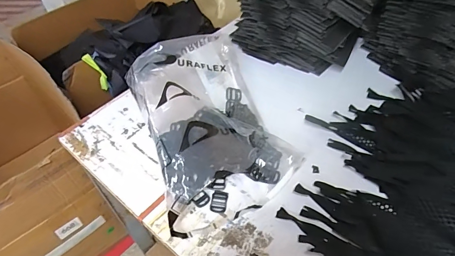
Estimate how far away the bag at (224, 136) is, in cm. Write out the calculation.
Endpoints: (185, 36), (238, 219)
True size ≈ 33.4 cm
Apparent size = √((238 - 185)² + (219 - 36)²) = 191 px
Focal length ≈ 320 px
Depth = focal length · true size / apparent size = 320 · 33.4 / 191 = 56.0 cm
